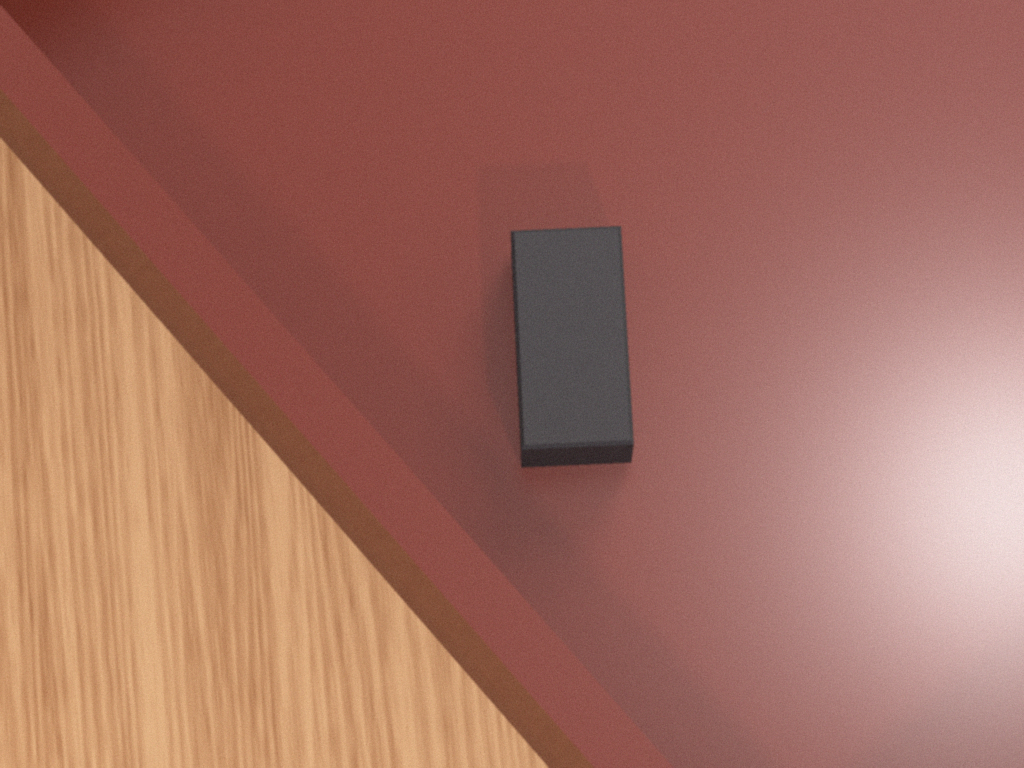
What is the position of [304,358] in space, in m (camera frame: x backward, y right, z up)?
(-0.629, -0.047, 0.006)

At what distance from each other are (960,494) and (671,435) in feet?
0.240

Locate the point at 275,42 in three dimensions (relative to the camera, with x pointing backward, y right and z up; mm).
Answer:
(-728, -62, 89)

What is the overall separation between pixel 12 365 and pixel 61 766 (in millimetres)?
103

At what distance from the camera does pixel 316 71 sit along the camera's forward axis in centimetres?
72.6

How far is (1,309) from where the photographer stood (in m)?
0.712

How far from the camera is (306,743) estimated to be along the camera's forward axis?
0.681 metres

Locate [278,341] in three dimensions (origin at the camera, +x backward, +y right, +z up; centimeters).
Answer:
(-63.1, -5.3, 1.0)

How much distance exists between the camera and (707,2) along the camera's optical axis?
2.398 ft

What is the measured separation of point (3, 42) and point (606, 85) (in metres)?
0.161

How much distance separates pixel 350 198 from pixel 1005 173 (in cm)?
16.8

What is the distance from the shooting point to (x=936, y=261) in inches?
27.98

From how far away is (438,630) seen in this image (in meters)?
0.671

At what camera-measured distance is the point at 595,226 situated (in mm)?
714

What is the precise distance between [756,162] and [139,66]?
0.532ft

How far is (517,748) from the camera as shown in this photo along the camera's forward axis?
68.0cm

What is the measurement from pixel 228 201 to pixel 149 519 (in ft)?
0.278

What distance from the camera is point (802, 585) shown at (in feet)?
2.256
